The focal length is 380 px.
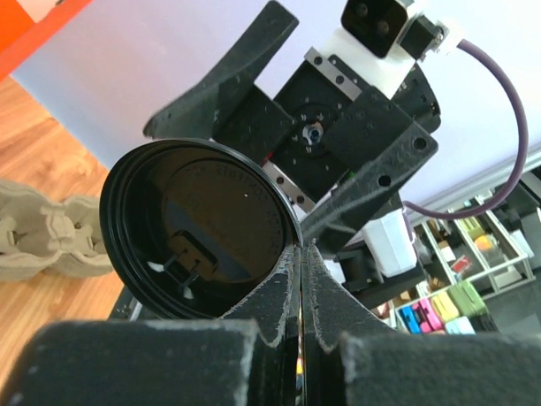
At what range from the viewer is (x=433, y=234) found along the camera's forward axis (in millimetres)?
4288

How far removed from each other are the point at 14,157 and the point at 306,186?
20.03 inches

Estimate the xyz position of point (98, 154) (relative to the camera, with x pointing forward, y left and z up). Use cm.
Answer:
(79.7, 34.2, 9.7)

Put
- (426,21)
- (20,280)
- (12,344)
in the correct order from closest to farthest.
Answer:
(426,21)
(12,344)
(20,280)

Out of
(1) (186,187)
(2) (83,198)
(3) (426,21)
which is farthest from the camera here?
(2) (83,198)

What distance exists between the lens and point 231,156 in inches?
5.81

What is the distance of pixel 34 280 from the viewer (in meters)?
0.52

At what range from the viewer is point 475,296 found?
3.49 meters

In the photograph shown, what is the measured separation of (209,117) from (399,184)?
0.12 metres

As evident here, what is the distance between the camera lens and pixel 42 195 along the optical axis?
1.617ft

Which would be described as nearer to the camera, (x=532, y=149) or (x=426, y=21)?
(x=426, y=21)

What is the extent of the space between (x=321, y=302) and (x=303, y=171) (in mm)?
197

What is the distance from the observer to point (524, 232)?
3982mm

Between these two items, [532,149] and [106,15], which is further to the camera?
[532,149]

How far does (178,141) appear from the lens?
151 mm

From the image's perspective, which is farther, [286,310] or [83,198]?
[83,198]

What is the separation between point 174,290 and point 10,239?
0.39m

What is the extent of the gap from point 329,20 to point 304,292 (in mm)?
659

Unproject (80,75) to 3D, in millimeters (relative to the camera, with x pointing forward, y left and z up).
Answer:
(717, 339, 229)

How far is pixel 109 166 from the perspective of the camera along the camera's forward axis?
0.81 meters

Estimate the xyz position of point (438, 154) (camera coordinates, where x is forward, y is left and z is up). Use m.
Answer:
(0.777, -0.353, 0.103)

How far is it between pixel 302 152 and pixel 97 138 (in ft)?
2.05

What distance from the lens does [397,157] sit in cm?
22.4
